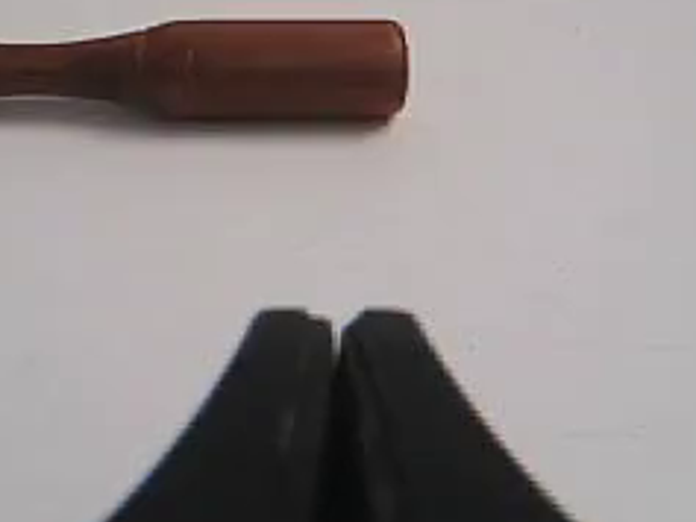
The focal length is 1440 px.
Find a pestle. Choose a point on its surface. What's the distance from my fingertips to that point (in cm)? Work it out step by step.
Where the fingertips would meet: pixel (332, 492), depth ≈ 12.0 cm
Pestle: pixel (171, 68), depth ≈ 44.3 cm
Forward = object depth − fingertip depth = 44.3 − 12.0 = 32.3 cm
Right of the fingertips ≈ -4.5 cm
Down from the fingertips ≈ -3.9 cm
Distance = √(forward² + right² + down²) = √(32.3² + (-4.5)² + (-3.9)²) = 32.8 cm
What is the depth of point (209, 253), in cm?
40.5
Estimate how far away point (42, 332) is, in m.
0.375
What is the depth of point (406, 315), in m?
0.390
